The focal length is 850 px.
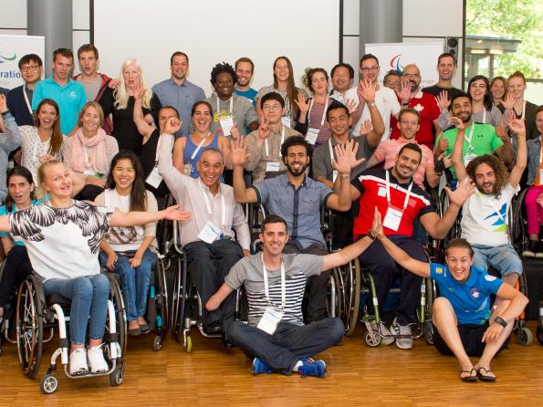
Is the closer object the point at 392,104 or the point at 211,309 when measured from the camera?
the point at 211,309

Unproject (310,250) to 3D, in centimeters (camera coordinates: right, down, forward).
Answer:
(23, 27, 494)

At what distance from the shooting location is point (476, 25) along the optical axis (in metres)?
8.88

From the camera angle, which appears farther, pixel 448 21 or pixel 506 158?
pixel 448 21

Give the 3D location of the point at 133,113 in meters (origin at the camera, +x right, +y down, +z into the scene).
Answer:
(-0.99, -0.65, 6.07)

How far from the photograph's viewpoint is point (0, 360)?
4453mm

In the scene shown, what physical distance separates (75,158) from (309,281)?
5.91ft

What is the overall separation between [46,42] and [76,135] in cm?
246

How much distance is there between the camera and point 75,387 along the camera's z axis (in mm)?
3925

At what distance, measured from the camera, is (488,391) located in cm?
396

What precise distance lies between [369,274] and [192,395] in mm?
1525

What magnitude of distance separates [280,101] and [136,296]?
6.26 ft

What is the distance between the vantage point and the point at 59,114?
584cm

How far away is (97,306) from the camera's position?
3879 mm

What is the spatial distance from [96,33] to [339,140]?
10.9 feet

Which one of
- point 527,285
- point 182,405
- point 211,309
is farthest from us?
point 527,285

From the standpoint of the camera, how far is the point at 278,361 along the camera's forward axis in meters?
4.17

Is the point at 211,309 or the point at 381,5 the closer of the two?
the point at 211,309

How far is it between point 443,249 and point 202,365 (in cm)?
178

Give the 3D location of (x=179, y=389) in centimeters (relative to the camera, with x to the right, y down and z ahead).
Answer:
(-43, 86, 391)

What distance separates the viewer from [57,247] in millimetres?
3967

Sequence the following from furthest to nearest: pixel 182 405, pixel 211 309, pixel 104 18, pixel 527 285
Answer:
1. pixel 104 18
2. pixel 527 285
3. pixel 211 309
4. pixel 182 405

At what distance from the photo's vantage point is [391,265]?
495cm
